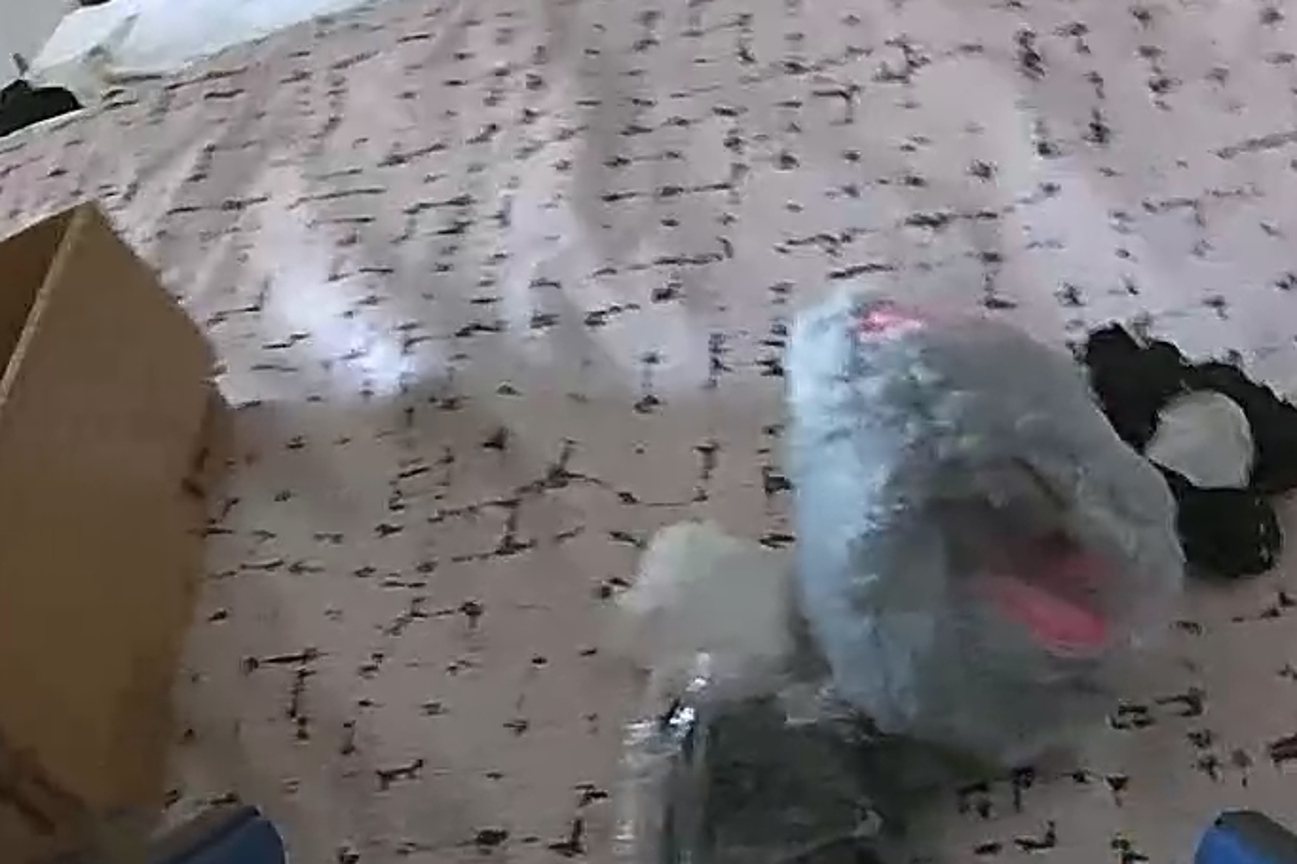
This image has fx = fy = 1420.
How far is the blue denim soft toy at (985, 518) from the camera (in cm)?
29.5
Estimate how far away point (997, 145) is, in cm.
45.4
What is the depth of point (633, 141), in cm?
51.8
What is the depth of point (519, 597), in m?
0.386
